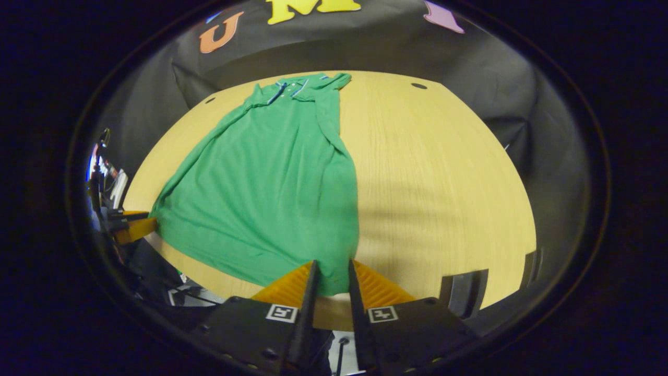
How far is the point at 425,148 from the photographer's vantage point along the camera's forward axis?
21.9 centimetres

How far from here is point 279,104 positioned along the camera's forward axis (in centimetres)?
31.3

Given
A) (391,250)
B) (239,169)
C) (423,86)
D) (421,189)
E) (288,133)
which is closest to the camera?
(391,250)

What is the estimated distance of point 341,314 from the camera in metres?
0.116

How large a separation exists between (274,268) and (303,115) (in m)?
0.286

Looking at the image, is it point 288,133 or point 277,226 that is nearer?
point 277,226

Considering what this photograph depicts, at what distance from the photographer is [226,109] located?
35.2cm

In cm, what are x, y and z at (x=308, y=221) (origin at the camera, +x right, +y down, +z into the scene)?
(-2.8, 3.4, 16.8)

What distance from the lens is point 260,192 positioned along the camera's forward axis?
0.192m

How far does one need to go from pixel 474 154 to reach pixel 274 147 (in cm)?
33.9

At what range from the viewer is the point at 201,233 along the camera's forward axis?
0.161 m

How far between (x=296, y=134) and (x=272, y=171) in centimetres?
8.5

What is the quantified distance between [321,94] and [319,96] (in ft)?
0.037

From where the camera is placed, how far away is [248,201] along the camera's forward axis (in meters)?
0.185

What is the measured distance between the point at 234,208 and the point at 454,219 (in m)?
0.268

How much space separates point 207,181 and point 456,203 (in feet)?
1.164

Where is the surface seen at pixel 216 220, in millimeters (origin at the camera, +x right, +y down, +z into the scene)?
(-151, 40, 171)

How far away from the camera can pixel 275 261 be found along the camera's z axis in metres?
0.148

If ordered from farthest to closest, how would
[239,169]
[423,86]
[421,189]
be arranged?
1. [423,86]
2. [239,169]
3. [421,189]

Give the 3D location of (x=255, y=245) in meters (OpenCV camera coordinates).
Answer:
(-0.084, 0.063, 0.156)

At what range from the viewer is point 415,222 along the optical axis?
0.161 metres

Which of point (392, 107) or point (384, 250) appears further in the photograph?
point (392, 107)
